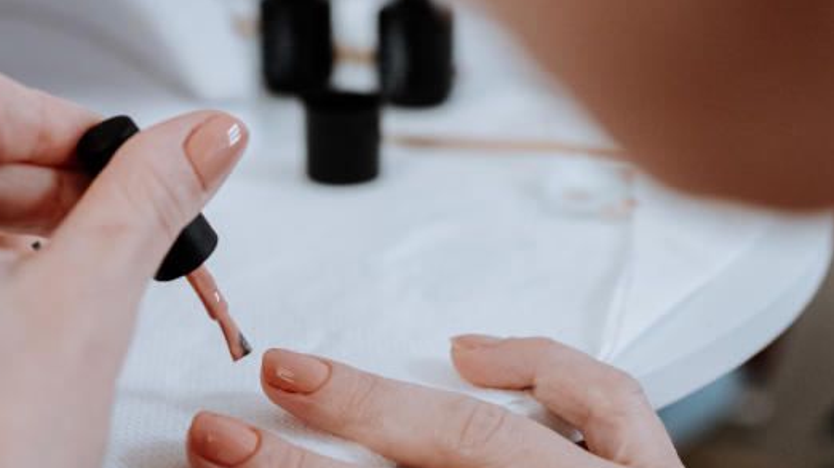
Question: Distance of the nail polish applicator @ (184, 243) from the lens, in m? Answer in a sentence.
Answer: Relative to the camera, the nail polish applicator @ (184, 243) sits at a depth of 0.425 m.

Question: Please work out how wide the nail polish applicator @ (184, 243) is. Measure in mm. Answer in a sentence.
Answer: The nail polish applicator @ (184, 243) is approximately 17 mm in width.

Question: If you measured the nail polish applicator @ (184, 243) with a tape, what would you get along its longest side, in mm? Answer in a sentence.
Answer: Taking its longest dimension, the nail polish applicator @ (184, 243) measures about 61 mm.

